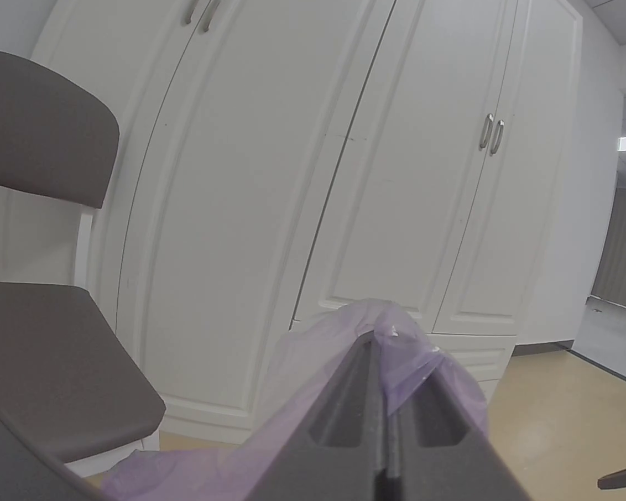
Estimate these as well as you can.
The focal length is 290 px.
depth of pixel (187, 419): 74 centimeters
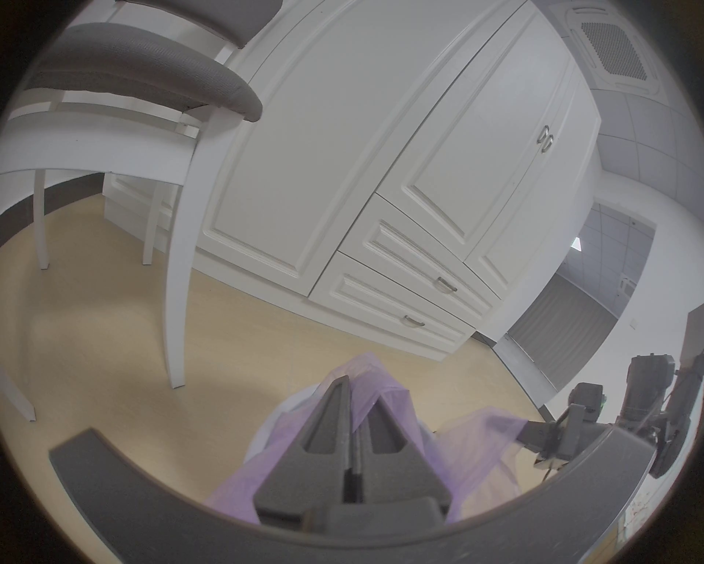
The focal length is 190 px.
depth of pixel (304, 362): 48 centimeters
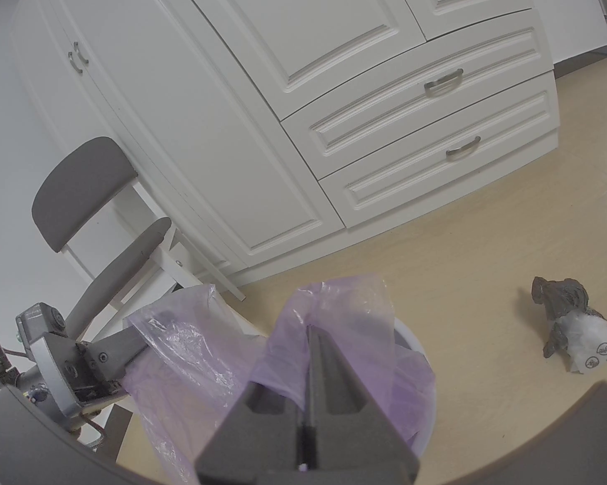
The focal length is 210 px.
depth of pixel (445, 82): 36 centimeters
